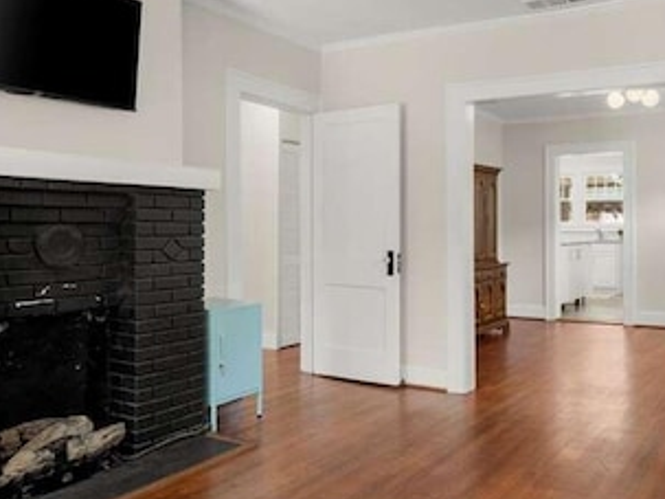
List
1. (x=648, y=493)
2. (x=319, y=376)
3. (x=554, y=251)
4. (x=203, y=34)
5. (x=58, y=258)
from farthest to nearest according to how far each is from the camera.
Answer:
1. (x=554, y=251)
2. (x=319, y=376)
3. (x=203, y=34)
4. (x=58, y=258)
5. (x=648, y=493)

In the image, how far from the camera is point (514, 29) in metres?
4.30

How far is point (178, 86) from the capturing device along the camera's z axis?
402cm

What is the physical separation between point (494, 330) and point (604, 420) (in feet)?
10.3

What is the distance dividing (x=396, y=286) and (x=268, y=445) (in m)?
1.60

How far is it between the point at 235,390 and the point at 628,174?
18.3ft

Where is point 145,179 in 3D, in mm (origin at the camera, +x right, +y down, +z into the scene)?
(-934, -370, 3580)

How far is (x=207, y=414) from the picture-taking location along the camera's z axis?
155 inches

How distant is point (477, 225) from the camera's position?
6.97 meters

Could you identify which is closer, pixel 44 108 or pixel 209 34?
pixel 44 108

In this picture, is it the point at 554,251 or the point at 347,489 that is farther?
the point at 554,251

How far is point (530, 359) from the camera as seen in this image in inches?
225

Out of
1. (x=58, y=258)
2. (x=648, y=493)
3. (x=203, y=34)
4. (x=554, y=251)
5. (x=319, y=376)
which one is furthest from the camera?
(x=554, y=251)

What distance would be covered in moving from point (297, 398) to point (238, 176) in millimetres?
1593

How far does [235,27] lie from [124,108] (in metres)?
1.23

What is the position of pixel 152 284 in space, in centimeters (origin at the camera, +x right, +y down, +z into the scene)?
(-92, 18, 368)

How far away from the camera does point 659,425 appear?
12.0ft

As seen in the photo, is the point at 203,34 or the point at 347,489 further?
the point at 203,34

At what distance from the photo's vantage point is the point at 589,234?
32.0 feet

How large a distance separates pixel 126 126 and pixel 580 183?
327 inches

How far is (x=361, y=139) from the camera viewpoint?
5004 mm

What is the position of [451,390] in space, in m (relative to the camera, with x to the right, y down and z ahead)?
(0.88, 1.02, 4.68)

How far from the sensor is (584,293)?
9.40 m
